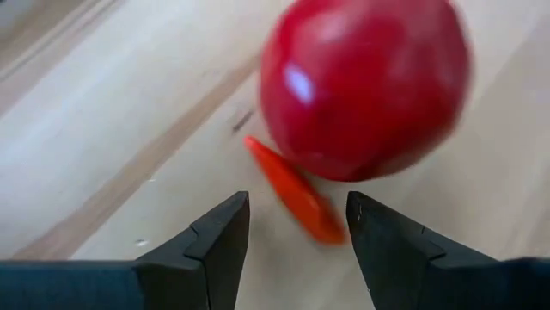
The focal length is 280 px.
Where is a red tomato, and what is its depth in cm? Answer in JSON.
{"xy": [365, 64], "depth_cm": 6.7}
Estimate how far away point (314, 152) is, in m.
0.080
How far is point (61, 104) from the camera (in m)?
0.109
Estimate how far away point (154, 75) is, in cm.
11.5
